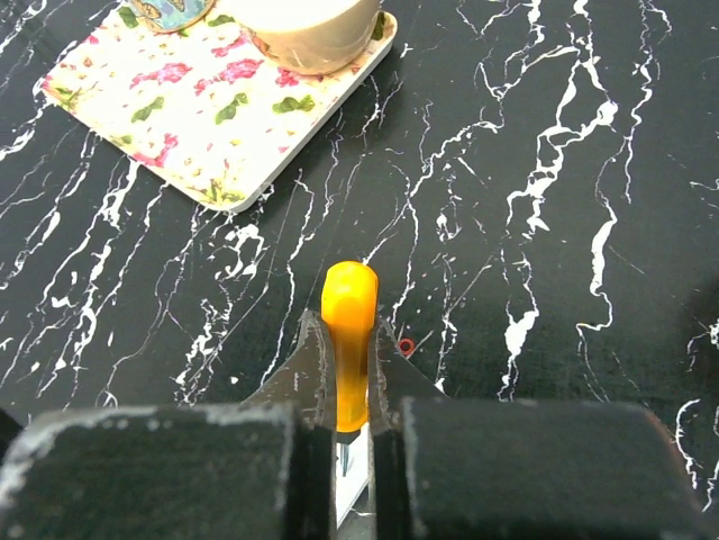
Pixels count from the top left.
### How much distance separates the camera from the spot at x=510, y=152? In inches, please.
About 11.4 in

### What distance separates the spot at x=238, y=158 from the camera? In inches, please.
About 13.3 in

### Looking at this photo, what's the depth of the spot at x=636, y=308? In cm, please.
About 23.2 cm

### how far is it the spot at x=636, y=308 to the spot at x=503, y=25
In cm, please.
About 24.1 cm

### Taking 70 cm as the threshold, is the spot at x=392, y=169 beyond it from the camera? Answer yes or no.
No

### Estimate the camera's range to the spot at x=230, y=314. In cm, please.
About 28.6 cm

